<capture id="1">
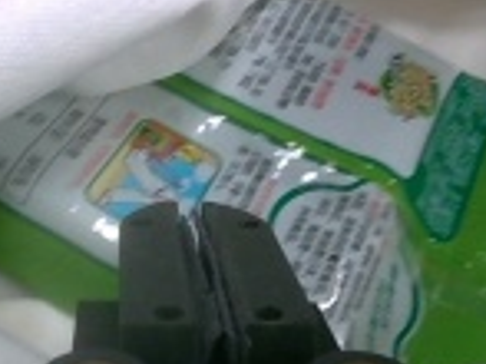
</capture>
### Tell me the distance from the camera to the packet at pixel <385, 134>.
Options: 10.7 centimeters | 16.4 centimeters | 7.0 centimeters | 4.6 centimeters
16.4 centimeters

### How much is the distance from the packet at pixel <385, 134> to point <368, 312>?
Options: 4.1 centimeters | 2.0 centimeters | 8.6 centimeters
4.1 centimeters

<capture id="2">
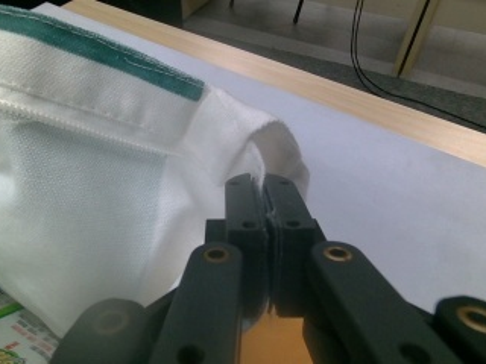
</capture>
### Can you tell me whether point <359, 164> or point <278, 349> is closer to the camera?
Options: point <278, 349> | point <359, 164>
point <278, 349>

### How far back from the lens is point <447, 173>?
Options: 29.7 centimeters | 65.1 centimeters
29.7 centimeters

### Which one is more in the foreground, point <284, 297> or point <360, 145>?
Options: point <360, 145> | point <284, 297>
point <284, 297>

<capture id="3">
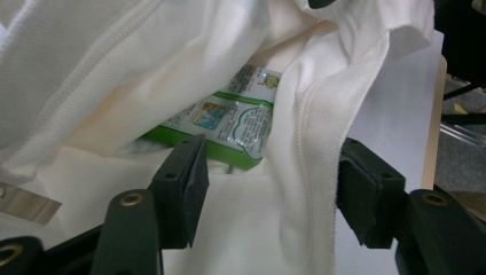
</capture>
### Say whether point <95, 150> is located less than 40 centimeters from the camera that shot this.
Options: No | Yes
Yes

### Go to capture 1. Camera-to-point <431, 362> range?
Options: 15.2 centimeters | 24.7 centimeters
15.2 centimeters

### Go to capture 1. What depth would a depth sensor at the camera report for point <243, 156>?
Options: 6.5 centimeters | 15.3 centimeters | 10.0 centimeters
15.3 centimeters

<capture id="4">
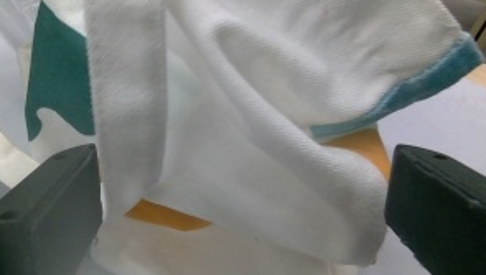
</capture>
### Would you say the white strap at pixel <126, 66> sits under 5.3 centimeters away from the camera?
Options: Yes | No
No

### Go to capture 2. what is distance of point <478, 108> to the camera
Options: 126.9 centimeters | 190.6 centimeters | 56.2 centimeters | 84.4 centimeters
126.9 centimeters

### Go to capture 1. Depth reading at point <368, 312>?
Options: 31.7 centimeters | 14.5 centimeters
14.5 centimeters

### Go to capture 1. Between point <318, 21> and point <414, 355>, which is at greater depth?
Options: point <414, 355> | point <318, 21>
point <318, 21>

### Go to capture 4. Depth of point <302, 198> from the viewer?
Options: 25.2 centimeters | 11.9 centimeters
11.9 centimeters

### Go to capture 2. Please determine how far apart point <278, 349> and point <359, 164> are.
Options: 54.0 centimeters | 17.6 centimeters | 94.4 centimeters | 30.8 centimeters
17.6 centimeters

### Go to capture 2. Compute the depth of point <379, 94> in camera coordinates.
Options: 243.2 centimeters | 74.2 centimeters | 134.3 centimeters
134.3 centimeters

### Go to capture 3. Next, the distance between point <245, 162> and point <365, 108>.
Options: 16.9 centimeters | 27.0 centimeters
16.9 centimeters

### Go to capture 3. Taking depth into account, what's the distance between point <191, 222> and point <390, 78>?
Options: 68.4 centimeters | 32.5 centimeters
32.5 centimeters

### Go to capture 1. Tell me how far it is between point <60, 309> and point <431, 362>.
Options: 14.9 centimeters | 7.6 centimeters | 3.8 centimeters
7.6 centimeters

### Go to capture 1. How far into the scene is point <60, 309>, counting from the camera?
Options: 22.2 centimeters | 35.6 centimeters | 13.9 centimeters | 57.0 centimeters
13.9 centimeters

